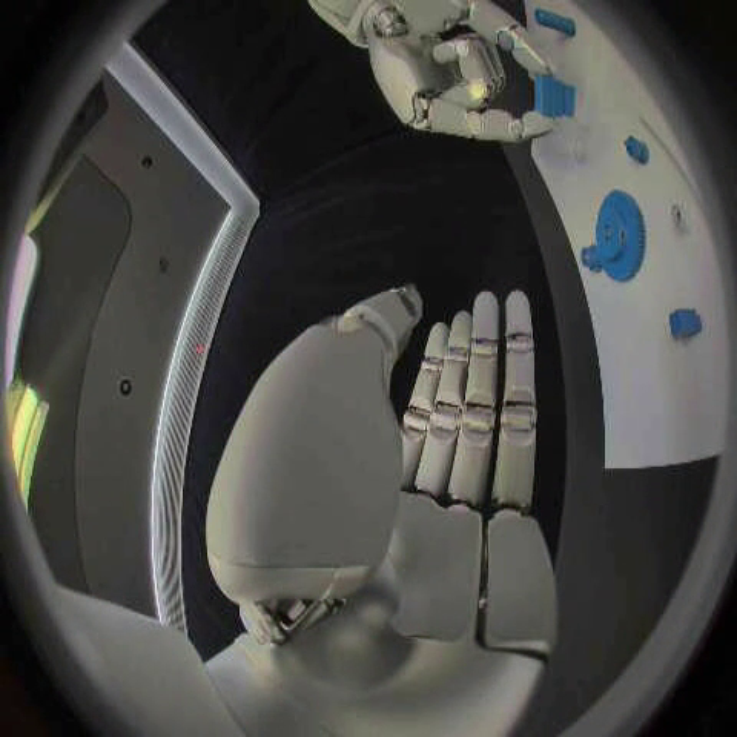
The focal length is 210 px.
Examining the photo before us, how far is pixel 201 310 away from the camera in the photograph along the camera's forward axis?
1183 millimetres

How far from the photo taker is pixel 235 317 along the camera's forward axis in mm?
1128

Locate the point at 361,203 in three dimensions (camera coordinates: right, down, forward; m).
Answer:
(-0.050, -0.625, 0.873)

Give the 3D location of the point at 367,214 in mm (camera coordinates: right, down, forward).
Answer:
(-19, -545, 829)

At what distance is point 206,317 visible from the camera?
1200 mm

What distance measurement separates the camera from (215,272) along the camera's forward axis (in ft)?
4.15

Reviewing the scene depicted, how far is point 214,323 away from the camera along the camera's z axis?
123.0 centimetres

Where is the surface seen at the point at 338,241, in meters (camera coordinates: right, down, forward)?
(-0.149, -0.454, 0.864)

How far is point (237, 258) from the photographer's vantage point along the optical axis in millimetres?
1382

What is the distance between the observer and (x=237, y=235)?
1.40 metres

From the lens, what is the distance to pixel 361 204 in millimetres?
870

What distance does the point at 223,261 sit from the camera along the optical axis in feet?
4.30
